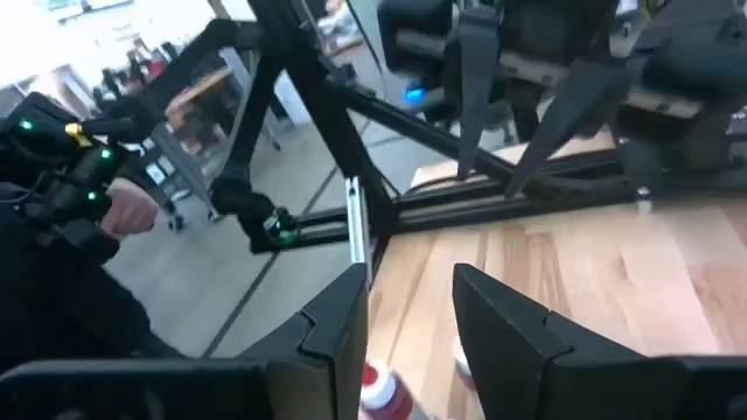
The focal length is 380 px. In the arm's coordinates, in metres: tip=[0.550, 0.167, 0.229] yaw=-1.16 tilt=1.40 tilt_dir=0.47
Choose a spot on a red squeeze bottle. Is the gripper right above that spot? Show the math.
Red squeeze bottle: pixel (388, 401)
Where the gripper would land: below the image
Offset right in the image ≈ -0.063 m
Offset up in the image ≈ 0.069 m
Image right, in the arm's axes = (cos(yaw), sin(yaw)) = (cos(-1.16), sin(-1.16)) = (0.399, -0.917)
Image up, in the arm's axes = (-sin(yaw), cos(yaw)) = (0.917, 0.399)
Move = offset right × image right + offset up × image up = -0.063 × (0.399, -0.917) + 0.069 × (0.917, 0.399) = (0.038, 0.085) m
Target = tip + move = (0.550, 0.167) + (0.038, 0.085) = (0.588, 0.252) m
Distance to move = √(0.038² + 0.085²) = 0.093 m
Lined up (within 0.02 m)? 0.093 ≥ 0.02, so no
